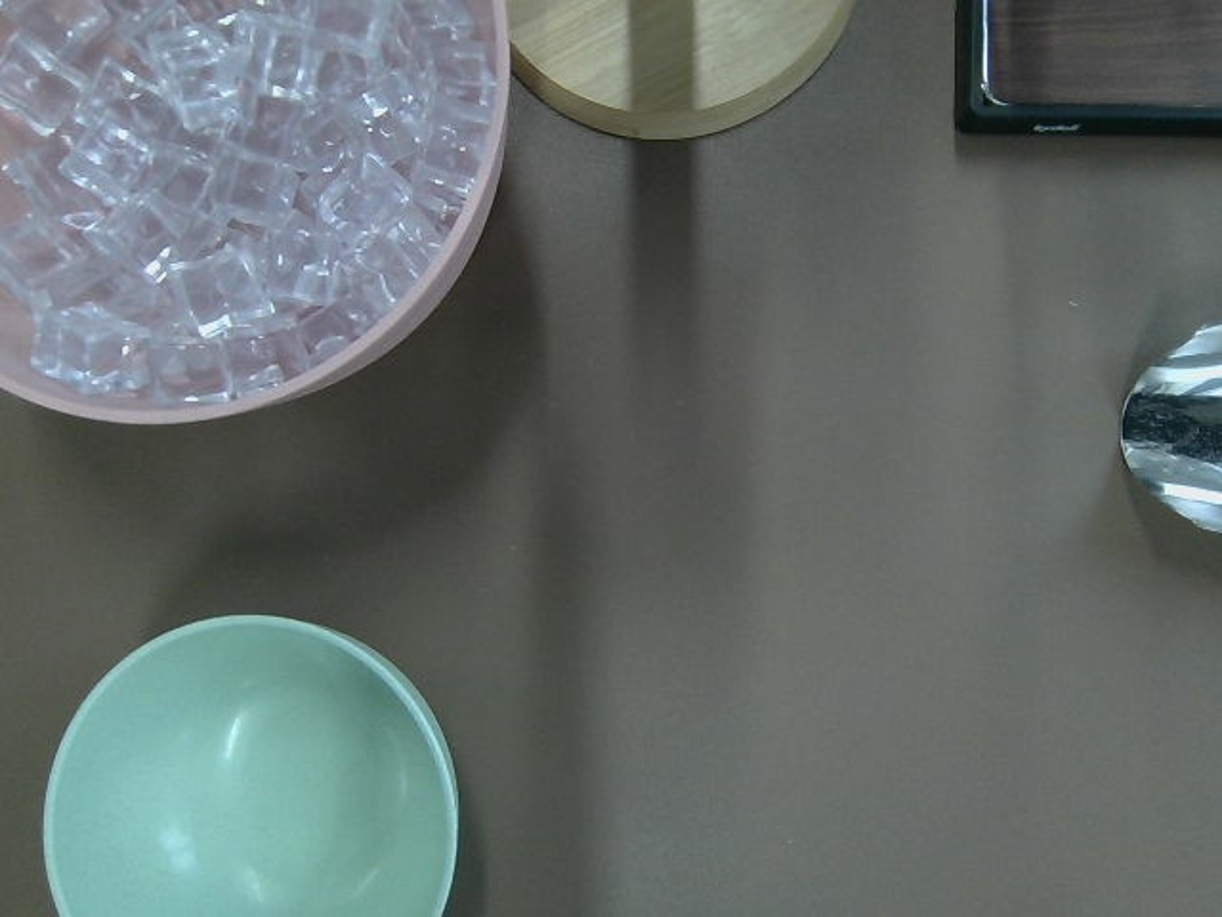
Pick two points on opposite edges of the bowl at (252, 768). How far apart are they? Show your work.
True size ~ 13.7 cm
Edge pixels: (54, 767), (451, 767)
Size in pixels = 451 - 54 = 397 px
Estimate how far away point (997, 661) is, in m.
0.328
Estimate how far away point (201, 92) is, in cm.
29.9
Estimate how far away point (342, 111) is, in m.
0.293
